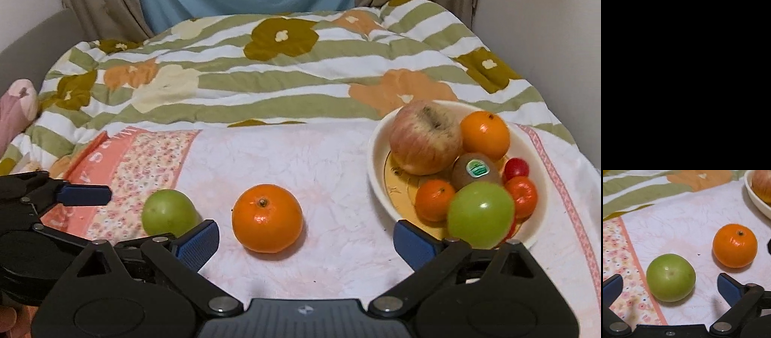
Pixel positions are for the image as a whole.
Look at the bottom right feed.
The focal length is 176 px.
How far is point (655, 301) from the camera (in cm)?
19.2
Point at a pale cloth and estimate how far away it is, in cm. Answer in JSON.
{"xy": [685, 226], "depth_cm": 26.9}
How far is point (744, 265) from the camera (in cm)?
20.1
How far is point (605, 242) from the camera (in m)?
0.252
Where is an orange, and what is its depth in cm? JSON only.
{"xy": [734, 245], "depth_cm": 19.3}
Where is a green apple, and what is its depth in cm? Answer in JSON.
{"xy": [670, 277], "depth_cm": 16.6}
